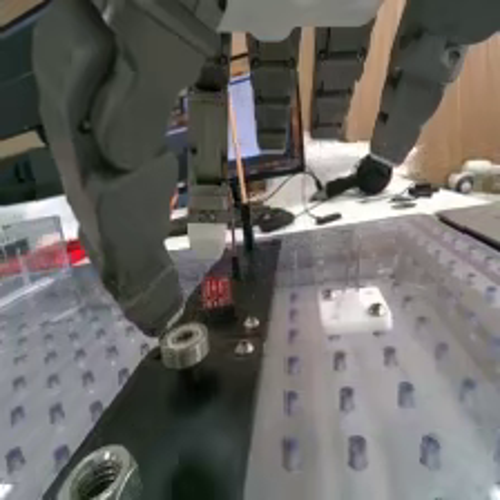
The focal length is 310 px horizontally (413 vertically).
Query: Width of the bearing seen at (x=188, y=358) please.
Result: Around 2.3 cm
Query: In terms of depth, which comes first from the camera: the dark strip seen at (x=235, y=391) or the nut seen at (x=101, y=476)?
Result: The nut
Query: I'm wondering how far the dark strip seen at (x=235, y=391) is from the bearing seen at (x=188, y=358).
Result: Around 2.4 cm
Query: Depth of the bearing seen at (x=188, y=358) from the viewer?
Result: Around 13.9 cm
